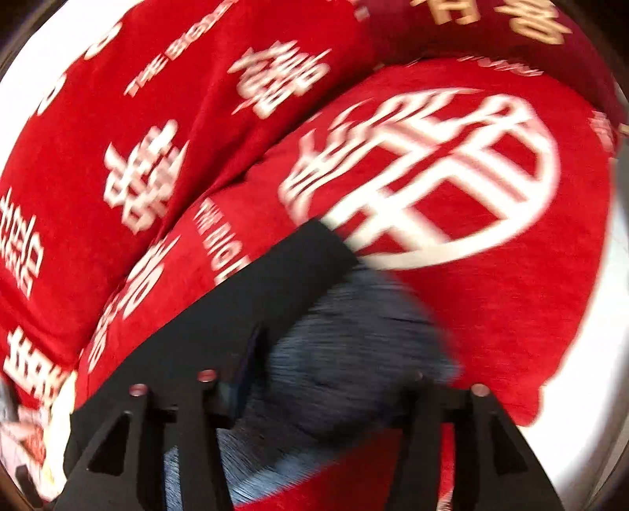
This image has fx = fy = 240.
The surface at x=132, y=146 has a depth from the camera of 12.4 inches.
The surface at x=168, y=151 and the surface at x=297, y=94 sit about 9.9 inches from each other.
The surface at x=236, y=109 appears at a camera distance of 13.2 inches.
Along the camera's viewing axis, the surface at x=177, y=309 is 10.2 inches out.
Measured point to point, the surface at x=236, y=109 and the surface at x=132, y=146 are 8.2 inches apart.
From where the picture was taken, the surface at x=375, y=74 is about 14.6 inches away.
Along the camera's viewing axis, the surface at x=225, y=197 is 14.6 inches out.
